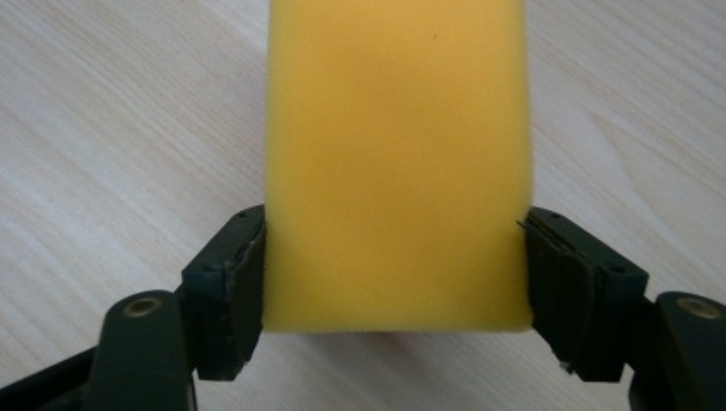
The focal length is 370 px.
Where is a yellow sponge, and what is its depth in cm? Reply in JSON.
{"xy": [399, 173], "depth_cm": 9.2}
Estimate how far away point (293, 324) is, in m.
0.09
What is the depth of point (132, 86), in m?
0.15
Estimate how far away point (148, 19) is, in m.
0.15
